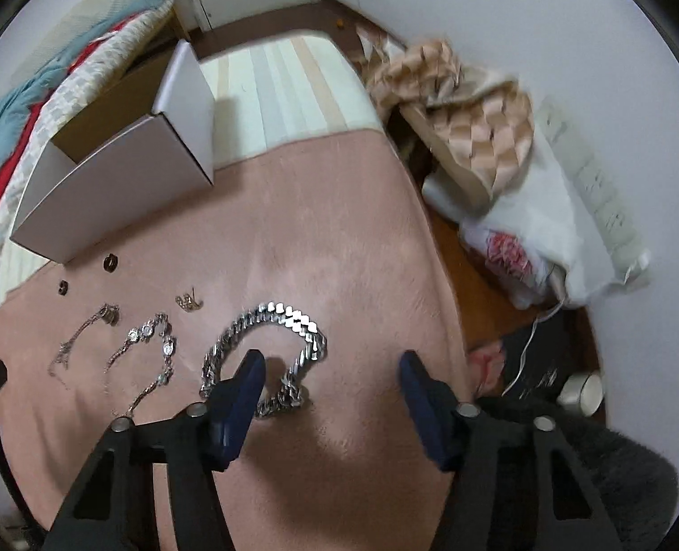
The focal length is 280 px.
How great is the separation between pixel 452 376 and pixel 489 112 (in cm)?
57.2

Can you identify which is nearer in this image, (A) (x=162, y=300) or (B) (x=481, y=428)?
(B) (x=481, y=428)

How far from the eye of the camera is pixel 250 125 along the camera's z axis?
0.592ft

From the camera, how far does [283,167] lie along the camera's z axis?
16.4cm

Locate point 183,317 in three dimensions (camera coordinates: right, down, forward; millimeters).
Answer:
(-87, 23, 136)

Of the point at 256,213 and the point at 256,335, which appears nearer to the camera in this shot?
the point at 256,335

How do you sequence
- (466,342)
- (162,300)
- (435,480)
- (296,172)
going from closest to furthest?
(435,480)
(162,300)
(296,172)
(466,342)

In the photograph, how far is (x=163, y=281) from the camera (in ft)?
0.472

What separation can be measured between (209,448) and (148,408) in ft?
0.320

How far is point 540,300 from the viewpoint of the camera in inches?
18.78

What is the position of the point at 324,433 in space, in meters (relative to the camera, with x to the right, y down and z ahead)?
(-0.007, 0.074, 0.115)

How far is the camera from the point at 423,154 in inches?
22.32

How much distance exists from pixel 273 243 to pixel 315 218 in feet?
0.088

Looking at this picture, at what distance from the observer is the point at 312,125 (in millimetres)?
175

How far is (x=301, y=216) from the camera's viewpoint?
15.1cm

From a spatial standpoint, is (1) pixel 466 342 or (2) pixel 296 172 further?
(1) pixel 466 342

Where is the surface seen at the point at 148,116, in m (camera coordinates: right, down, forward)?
(-0.094, -0.081, 0.096)

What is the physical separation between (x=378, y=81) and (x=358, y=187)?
18.95 inches

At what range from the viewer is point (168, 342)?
13.1cm

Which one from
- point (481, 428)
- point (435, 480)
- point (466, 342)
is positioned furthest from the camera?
point (466, 342)

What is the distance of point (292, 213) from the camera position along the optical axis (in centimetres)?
15.2

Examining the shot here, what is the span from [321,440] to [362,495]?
0.037m

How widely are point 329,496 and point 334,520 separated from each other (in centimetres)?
1.6
